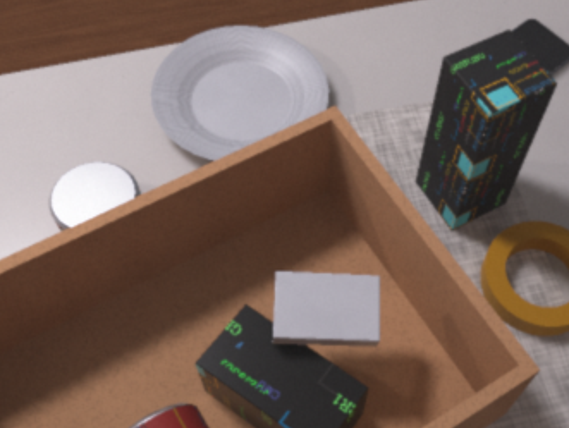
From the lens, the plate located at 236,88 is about eighty-six centimetres away.
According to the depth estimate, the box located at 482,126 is sixty-two centimetres from the camera.
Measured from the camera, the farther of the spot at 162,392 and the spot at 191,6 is the spot at 191,6.
